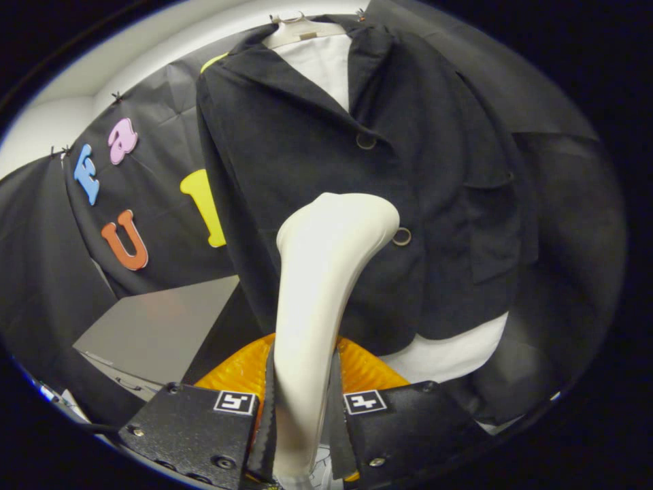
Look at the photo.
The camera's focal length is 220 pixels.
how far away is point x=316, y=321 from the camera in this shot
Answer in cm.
about 11.3 cm

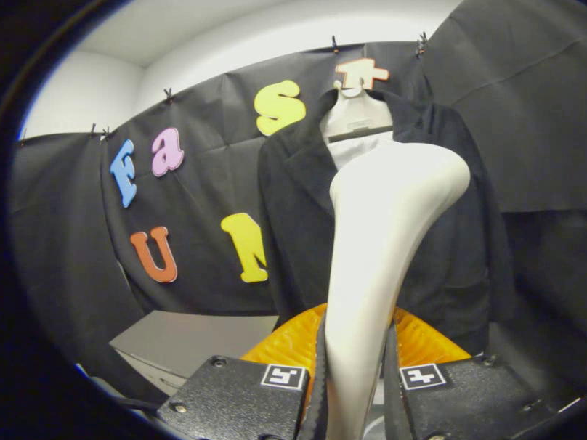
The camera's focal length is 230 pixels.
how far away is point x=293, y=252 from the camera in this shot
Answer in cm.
about 41.7 cm

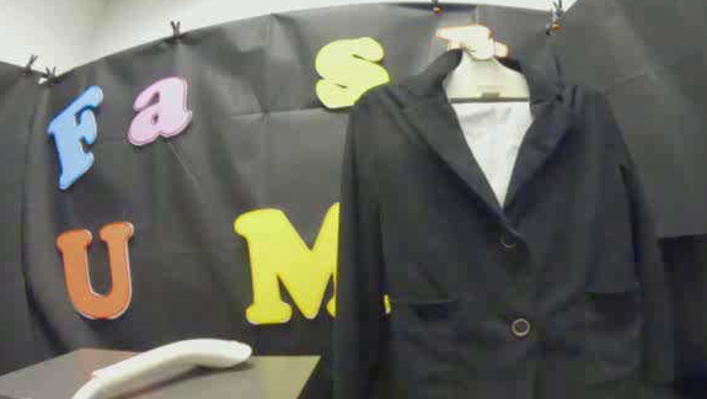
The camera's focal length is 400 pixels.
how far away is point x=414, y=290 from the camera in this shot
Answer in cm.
about 49.9 cm

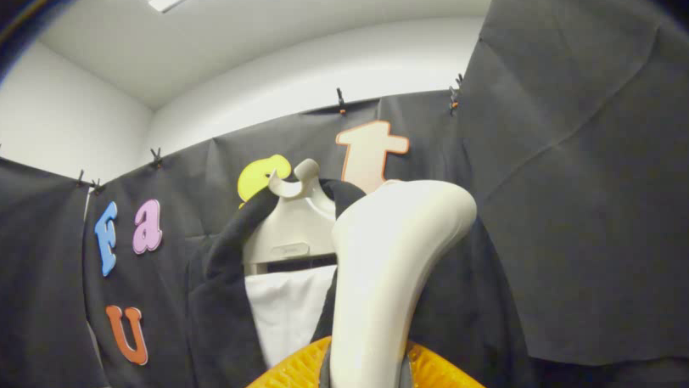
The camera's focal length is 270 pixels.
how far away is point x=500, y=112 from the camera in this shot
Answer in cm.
about 39.7 cm

